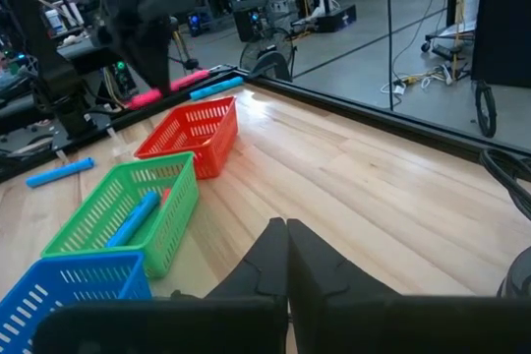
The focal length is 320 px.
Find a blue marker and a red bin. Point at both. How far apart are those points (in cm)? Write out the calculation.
Blue marker: at (84, 165), depth ≈ 56.0 cm
Red bin: at (197, 129), depth ≈ 53.5 cm
Gap across the image ≈ 21.4 cm
Depth gap = 56.0 - 53.5 = 2.5 cm
Total distance = √(gap across the image² + depth gap²) = √(21.4² + 2.5²) = 21.5 cm
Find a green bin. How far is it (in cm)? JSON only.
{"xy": [138, 177], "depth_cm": 40.8}
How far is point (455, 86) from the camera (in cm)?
225.3
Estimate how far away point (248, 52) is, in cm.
289.6
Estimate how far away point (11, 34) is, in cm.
54.1
